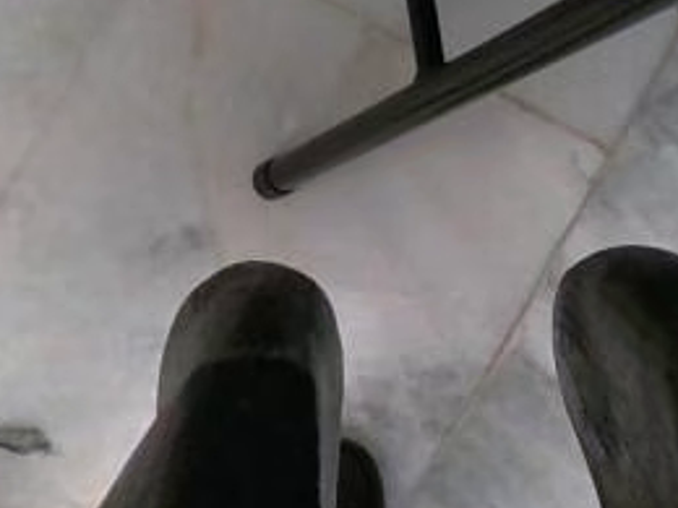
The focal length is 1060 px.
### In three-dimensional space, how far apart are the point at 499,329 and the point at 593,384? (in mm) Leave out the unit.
561

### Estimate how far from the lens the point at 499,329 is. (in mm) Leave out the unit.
648

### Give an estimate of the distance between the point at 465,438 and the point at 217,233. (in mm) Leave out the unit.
195

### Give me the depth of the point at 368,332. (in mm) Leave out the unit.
651

